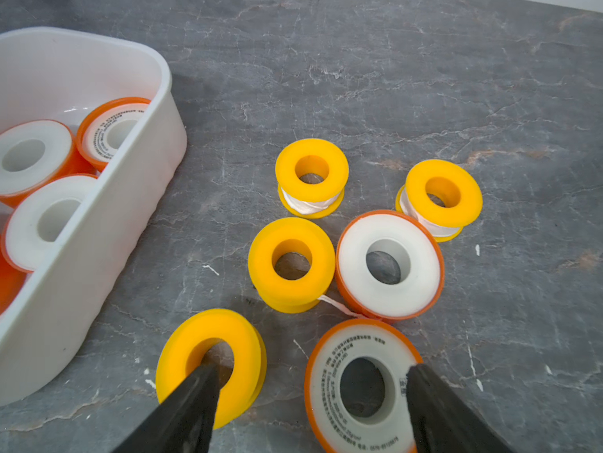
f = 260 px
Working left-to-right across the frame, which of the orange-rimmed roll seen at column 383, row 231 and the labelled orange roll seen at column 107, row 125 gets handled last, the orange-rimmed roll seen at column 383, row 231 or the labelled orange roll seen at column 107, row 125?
the orange-rimmed roll

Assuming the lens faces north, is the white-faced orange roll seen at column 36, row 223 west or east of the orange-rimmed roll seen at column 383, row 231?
west

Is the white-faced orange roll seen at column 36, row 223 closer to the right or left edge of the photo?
left

